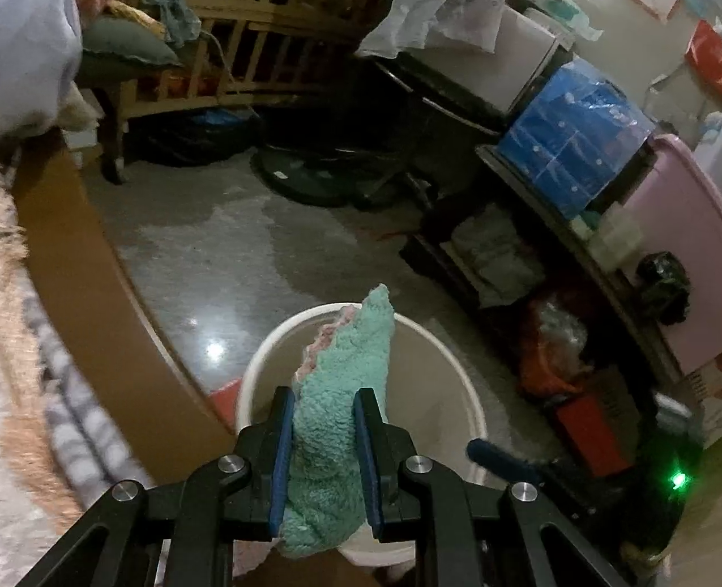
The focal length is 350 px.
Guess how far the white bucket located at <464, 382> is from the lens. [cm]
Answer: 38.0 centimetres
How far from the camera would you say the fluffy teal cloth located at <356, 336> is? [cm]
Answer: 13.4 centimetres
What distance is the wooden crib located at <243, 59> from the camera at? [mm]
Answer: 789 millimetres
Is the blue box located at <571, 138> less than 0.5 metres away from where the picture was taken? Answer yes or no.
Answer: No
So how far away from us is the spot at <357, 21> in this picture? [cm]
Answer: 89.1 centimetres
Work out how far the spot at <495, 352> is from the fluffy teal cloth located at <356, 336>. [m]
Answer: 0.998 metres
